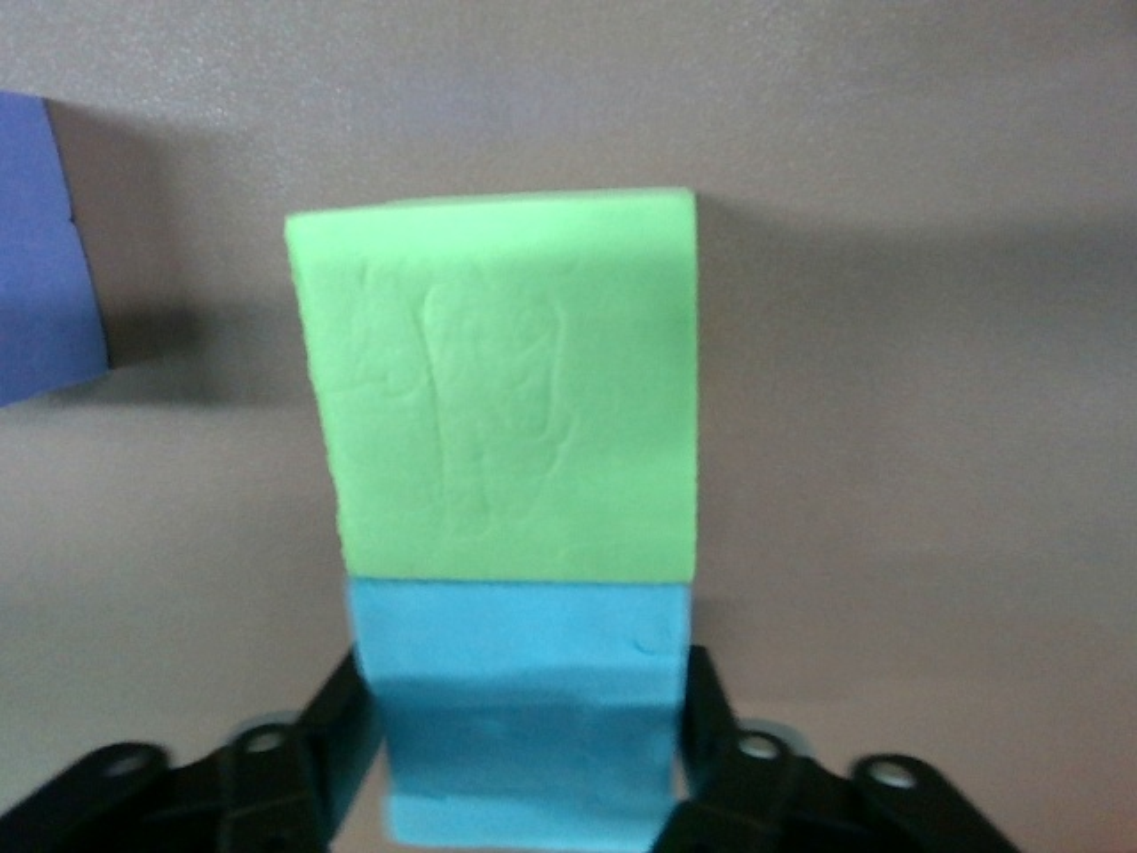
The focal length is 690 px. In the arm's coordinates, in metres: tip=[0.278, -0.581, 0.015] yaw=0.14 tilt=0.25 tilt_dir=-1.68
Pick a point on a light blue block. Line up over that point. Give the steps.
Light blue block: at (516, 711)
Spot straight below the gripper: (530, 694)
Error right in the picture ≈ 0.003 m
Error up in the picture ≈ 0.026 m, ignoring height (the point only appears below the landing spot because of the viewpoint)
Picture right, in the arm's axes = (cos(yaw), sin(yaw)) = (cos(0.14), sin(0.14)) = (0.990, 0.140)
Picture up, in the arm's axes = (-sin(yaw), cos(yaw)) = (-0.140, 0.990)
Move = error right * picture right + error up * picture up = 0.003 * (0.990, 0.140) + 0.026 * (-0.140, 0.990) = (-0.001, 0.026) m
Target = tip + move = (0.278, -0.581) + (-0.001, 0.026) = (0.277, -0.555) m
Length of the move = sqrt((-0.001)^2 + 0.026^2) = 0.026 m
Already lined up (within 0.02 m)? 0.026 >= 0.02, so no
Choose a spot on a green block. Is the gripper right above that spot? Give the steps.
Green block: at (498, 382)
Spot straight below the gripper: (530, 694)
Error right in the picture ≈ 0.003 m
Error up in the picture ≈ 0.087 m
Picture right, in the arm's axes = (cos(yaw), sin(yaw)) = (cos(0.14), sin(0.14)) = (0.990, 0.140)
Picture up, in the arm's axes = (-sin(yaw), cos(yaw)) = (-0.140, 0.990)
Move = error right * picture right + error up * picture up = 0.003 * (0.990, 0.140) + 0.087 * (-0.140, 0.990) = (-0.009, 0.087) m
Target = tip + move = (0.278, -0.581) + (-0.009, 0.087) = (0.269, -0.494) m
Length of the move = sqrt((-0.009)^2 + 0.087^2) = 0.087 m
Lined up (within 0.02 m)? 0.087 >= 0.02, so no
